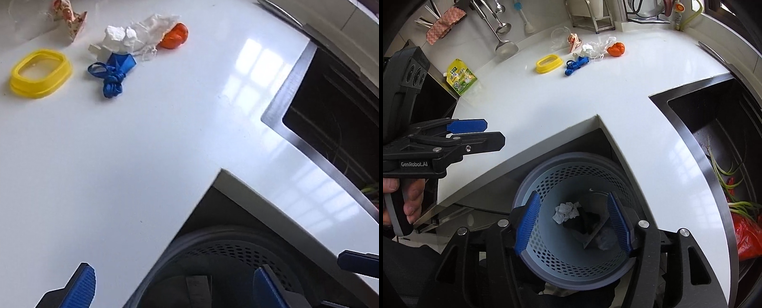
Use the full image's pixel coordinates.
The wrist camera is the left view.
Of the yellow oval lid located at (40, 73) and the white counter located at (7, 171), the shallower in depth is the white counter.
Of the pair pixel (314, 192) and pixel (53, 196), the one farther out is pixel (314, 192).
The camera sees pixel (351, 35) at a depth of 21 inches.
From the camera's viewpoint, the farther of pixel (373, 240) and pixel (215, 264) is pixel (215, 264).
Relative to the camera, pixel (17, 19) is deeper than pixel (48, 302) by 9 inches.
